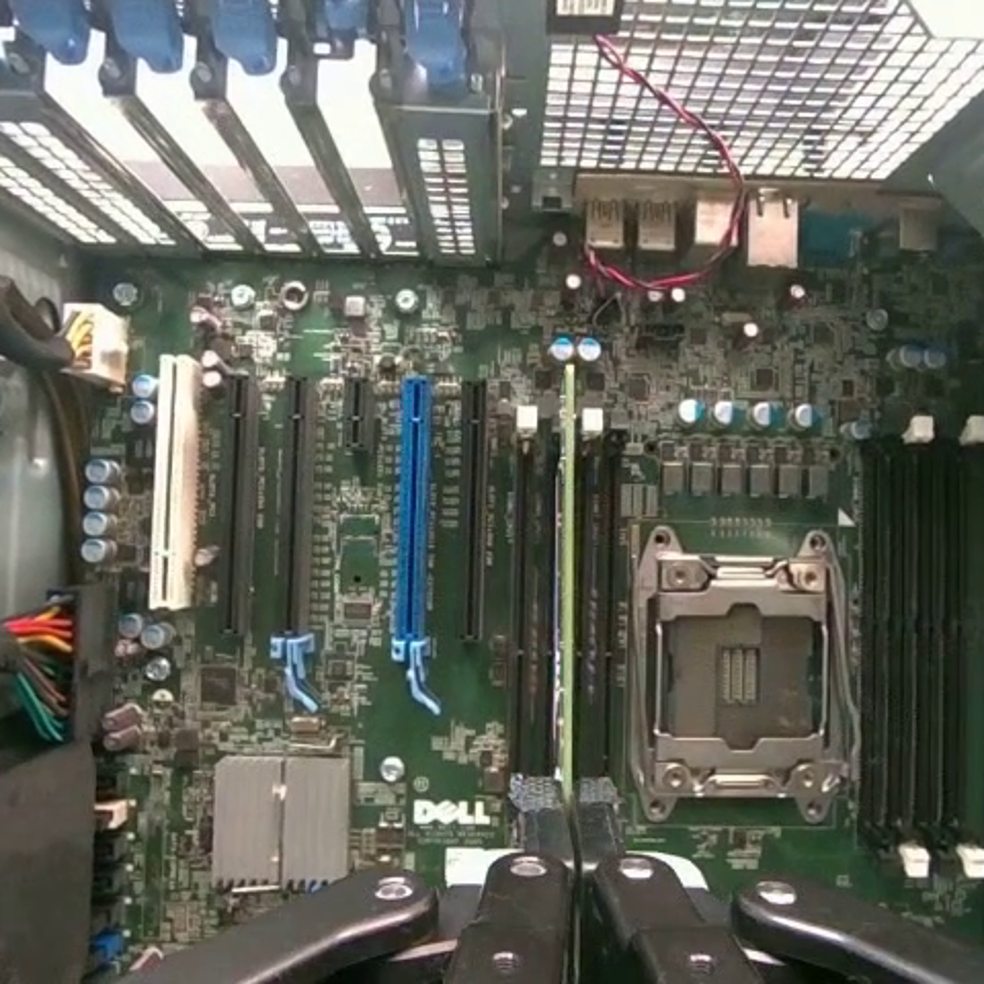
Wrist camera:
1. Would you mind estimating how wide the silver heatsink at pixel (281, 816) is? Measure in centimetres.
About 4.5 cm
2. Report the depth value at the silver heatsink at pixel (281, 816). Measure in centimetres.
About 27.2 cm
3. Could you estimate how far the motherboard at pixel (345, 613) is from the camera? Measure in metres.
About 0.282 m
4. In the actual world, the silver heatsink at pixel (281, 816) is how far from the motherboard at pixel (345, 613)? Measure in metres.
About 0.071 m
